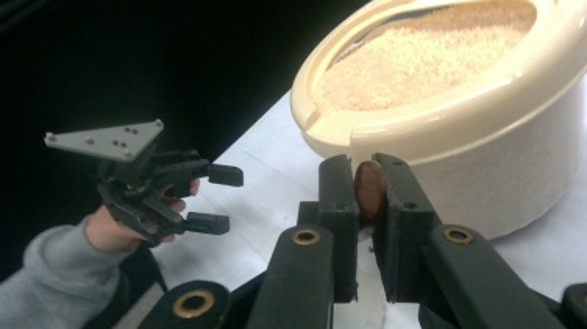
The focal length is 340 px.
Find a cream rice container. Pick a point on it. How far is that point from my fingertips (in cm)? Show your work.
Where the fingertips would meet: pixel (357, 183), depth ≈ 11.2 cm
Cream rice container: pixel (400, 66), depth ≈ 24.4 cm
Ahead = object depth - fingertip depth = 24.4 - 11.2 = 13.2 cm
Right of the fingertips ≈ 4.2 cm
Down from the fingertips ≈ -7.6 cm
Distance = √(ahead² + right² + down²) = √(13.2² + 4.2² + (-7.6)²) = 15.8 cm
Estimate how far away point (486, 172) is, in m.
0.191
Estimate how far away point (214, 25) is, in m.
1.102
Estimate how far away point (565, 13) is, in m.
0.165
